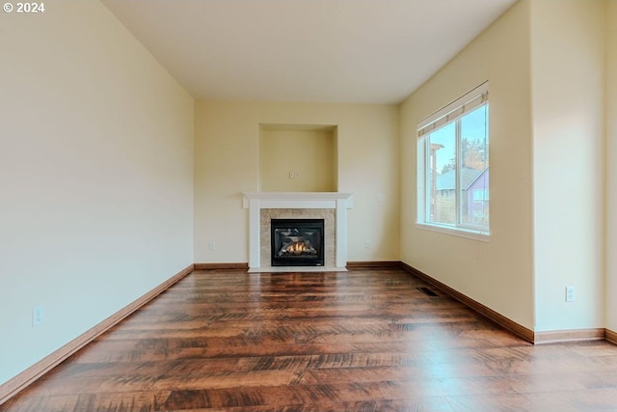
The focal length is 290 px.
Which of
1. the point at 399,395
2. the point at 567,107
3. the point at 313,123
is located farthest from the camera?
the point at 313,123

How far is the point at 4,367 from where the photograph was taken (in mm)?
1487

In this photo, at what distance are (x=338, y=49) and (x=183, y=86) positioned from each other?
2.19 metres

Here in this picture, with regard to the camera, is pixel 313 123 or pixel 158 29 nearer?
pixel 158 29

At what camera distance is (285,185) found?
4.84 meters

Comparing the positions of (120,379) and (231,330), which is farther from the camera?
(231,330)

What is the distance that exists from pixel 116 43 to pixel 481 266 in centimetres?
376

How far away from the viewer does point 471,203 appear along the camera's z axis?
2.90 m

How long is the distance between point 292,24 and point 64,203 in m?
2.19

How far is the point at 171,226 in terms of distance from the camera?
3.53 m

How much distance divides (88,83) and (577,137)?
3.60m

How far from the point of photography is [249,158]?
4.39 metres

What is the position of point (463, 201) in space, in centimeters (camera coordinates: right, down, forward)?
(165, -5, 305)

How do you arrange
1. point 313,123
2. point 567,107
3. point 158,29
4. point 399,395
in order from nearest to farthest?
point 399,395
point 567,107
point 158,29
point 313,123

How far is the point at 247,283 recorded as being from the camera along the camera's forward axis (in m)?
3.66

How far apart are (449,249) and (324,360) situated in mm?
2062

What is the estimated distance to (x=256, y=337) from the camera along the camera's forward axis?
2.16m

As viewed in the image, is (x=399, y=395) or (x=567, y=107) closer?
(x=399, y=395)

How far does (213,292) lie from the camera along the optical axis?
10.7ft

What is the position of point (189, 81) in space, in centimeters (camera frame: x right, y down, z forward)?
(-151, -158, 363)

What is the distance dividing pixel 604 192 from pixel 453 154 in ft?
4.42

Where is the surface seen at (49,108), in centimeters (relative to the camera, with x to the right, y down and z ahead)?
(-160, -60, 177)

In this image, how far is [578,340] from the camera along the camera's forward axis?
2.09 metres
